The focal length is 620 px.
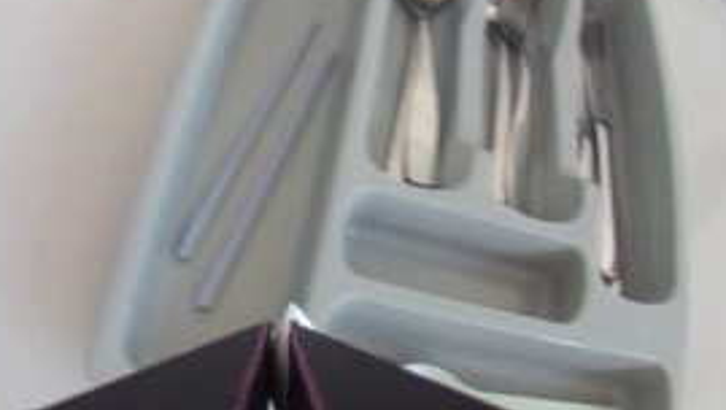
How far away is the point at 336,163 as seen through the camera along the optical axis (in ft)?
0.93

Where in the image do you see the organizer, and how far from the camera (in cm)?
(487, 257), 31.1 cm

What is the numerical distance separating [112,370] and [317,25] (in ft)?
0.80

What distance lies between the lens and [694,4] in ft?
1.68

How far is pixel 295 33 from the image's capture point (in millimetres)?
369

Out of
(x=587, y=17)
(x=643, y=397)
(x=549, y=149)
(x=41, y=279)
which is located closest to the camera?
(x=41, y=279)

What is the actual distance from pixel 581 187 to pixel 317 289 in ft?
0.50

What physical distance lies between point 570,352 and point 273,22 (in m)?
0.26

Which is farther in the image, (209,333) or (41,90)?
(41,90)

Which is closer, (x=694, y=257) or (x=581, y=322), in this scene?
(x=581, y=322)

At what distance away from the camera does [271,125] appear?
33.6 centimetres

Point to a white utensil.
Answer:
(298, 316)

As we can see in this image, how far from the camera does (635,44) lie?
0.40 metres

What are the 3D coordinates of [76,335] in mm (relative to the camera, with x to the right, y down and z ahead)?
(-133, 63, 262)

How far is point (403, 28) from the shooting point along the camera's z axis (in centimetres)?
39.0

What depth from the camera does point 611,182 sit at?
0.37 metres

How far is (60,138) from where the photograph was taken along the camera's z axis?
0.30 metres

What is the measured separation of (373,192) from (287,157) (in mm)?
69

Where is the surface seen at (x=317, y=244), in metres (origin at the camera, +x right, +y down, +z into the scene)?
(-0.020, 0.017, 0.273)
